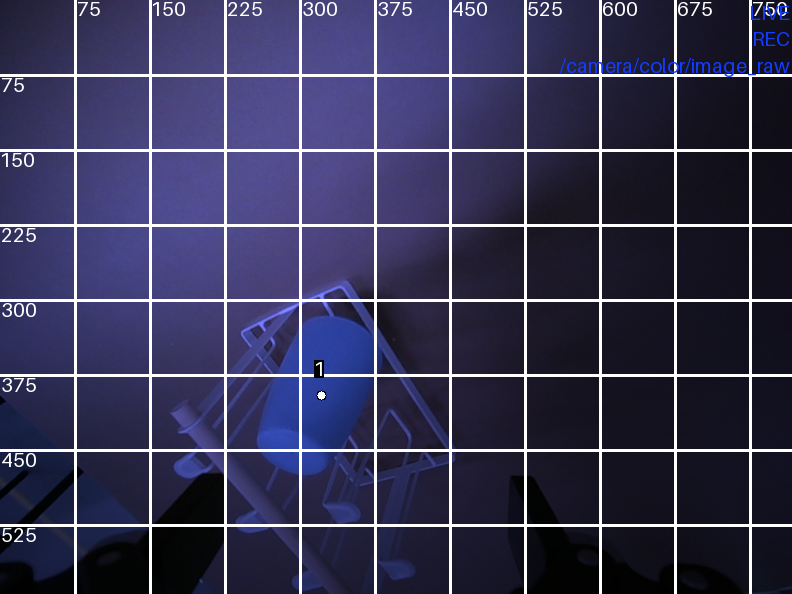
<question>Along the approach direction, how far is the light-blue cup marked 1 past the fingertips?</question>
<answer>Roughly 17.7 cm.</answer>
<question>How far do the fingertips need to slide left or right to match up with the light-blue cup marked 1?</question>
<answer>Just about 4.6 cm left.</answer>
